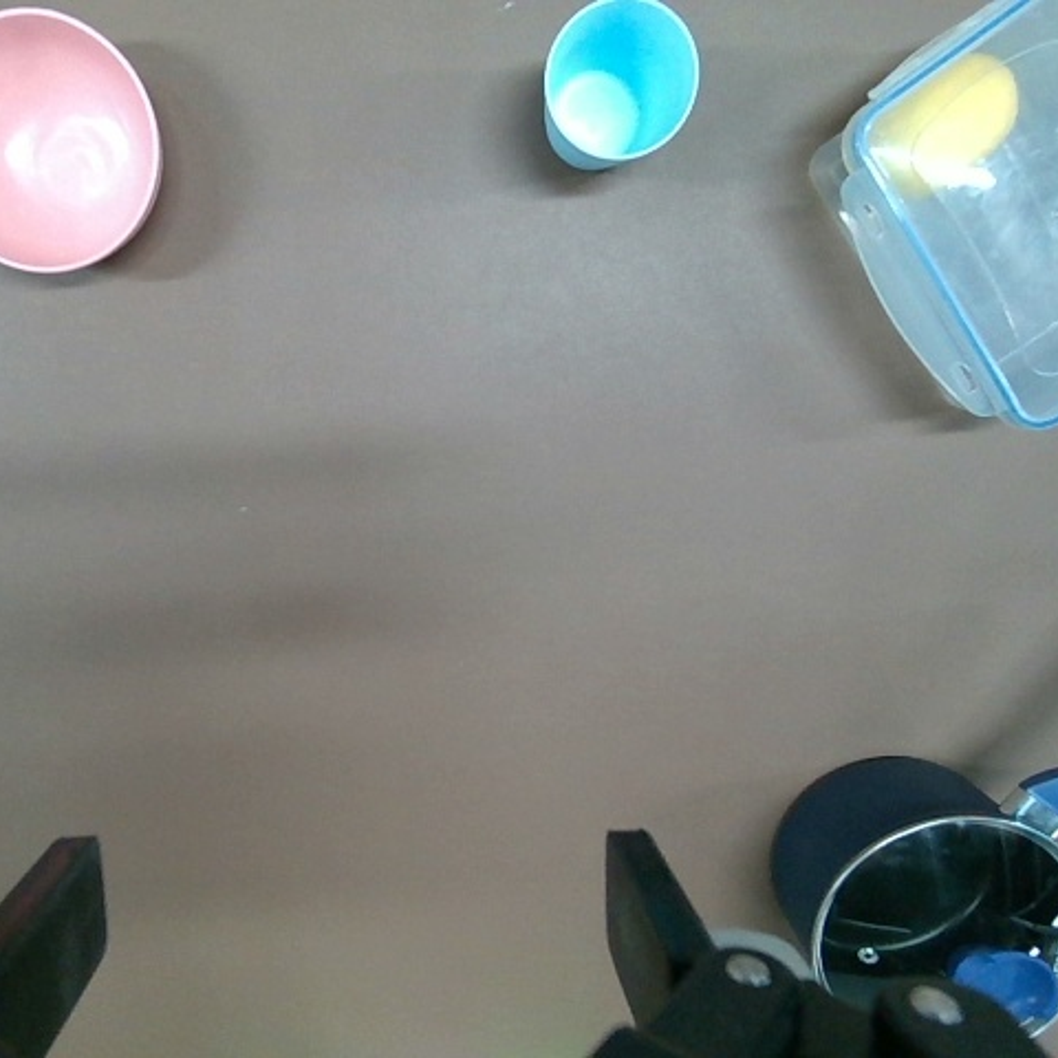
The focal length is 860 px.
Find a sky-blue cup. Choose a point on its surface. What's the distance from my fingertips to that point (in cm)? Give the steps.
Where the fingertips would meet: at (359, 843), depth ≈ 16.4 cm
Sky-blue cup: at (622, 65), depth ≈ 48.0 cm
Forward = object depth - fingertip depth = 48.0 - 16.4 = 31.6 cm
Right of the fingertips ≈ 12.8 cm
Down from the fingertips ≈ -32.5 cm
Total distance = √(forward² + right² + down²) = √(31.6² + 12.8² + (-32.5)²) = 47.1 cm
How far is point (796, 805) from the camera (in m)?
0.587
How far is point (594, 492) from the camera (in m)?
0.548
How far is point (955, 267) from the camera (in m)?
0.462
